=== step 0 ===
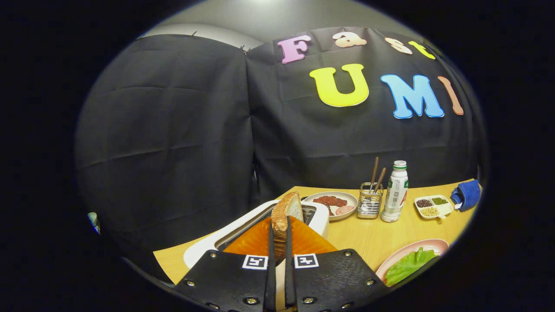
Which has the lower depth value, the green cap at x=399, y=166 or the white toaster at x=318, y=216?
The white toaster.
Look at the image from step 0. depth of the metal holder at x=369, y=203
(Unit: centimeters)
34.6 cm.
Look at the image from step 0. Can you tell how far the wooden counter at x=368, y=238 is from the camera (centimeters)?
26.0 cm.
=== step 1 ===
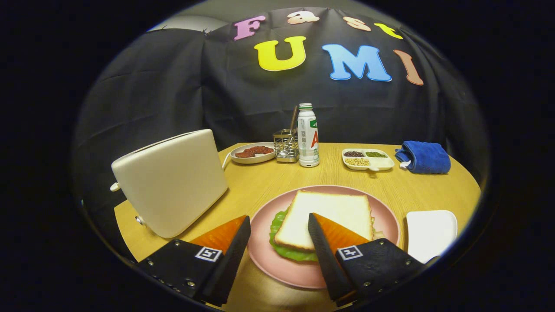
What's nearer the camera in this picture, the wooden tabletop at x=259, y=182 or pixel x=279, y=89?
The wooden tabletop at x=259, y=182.
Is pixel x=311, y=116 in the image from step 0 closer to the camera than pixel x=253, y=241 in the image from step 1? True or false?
False.
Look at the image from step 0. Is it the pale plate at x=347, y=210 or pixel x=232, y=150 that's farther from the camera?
Pixel x=232, y=150.
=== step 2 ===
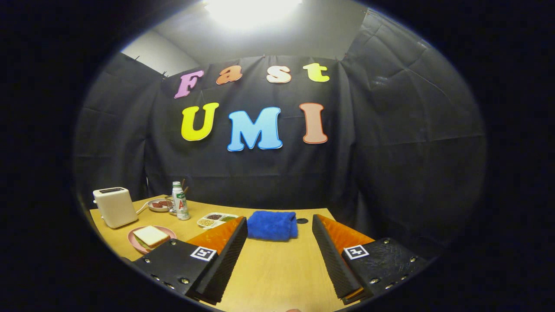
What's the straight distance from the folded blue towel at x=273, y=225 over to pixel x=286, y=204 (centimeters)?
43.3 cm.
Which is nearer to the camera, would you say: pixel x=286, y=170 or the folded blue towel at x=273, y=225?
The folded blue towel at x=273, y=225.
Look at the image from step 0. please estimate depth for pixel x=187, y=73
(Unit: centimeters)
49.6 cm.
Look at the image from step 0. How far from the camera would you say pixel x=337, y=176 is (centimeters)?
69.1 cm.
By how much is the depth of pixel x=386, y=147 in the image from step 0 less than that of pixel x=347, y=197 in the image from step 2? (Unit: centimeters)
30.0 cm.
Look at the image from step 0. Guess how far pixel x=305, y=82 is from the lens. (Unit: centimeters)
70.4 cm.
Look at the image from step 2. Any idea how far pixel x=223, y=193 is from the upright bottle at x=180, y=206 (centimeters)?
36.6 cm.
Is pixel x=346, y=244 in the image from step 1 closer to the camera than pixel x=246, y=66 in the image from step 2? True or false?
True.
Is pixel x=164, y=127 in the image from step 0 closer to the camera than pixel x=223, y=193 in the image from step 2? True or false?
True.
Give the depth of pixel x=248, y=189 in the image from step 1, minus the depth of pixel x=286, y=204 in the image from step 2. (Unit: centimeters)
-51.1 cm.
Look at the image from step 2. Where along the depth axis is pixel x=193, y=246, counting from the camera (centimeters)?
6.5 cm.
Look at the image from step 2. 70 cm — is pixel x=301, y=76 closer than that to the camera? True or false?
False.
